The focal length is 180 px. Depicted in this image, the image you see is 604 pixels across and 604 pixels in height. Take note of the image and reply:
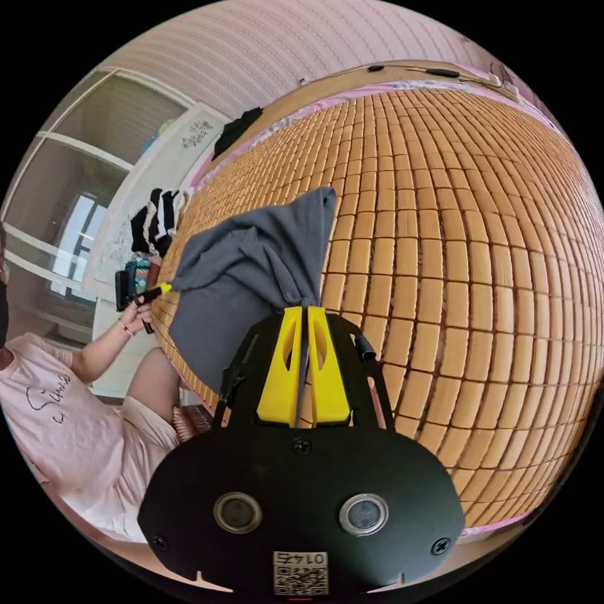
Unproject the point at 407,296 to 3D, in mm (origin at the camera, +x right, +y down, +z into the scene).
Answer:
(98, -11, 148)

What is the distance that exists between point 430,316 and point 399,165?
0.716ft

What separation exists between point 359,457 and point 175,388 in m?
0.74

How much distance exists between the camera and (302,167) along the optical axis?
11.72 inches

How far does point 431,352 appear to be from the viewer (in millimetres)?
125

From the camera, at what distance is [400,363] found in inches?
5.43

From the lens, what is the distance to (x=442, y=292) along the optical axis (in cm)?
13.0

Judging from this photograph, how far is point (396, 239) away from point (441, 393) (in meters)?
0.16

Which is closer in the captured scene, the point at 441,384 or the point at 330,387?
the point at 330,387

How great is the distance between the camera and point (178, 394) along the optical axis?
532mm

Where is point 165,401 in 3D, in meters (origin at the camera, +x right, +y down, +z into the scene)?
(-0.472, 0.321, 0.445)

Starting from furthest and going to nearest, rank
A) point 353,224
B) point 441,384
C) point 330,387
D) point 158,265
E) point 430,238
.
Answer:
1. point 158,265
2. point 353,224
3. point 430,238
4. point 441,384
5. point 330,387

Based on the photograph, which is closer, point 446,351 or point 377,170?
point 446,351

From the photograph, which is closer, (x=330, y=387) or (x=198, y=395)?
(x=330, y=387)

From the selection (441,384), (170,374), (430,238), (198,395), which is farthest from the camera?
(170,374)

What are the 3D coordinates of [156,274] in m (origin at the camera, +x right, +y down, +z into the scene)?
(-0.864, -0.199, 0.825)

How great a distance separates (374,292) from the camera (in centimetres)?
16.7

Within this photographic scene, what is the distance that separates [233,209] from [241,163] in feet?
1.10

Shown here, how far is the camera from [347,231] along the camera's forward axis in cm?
19.8

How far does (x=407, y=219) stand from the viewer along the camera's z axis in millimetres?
161

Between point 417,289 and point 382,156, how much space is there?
22.5 centimetres

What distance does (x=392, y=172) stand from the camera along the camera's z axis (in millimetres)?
183

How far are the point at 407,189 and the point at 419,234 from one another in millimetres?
75
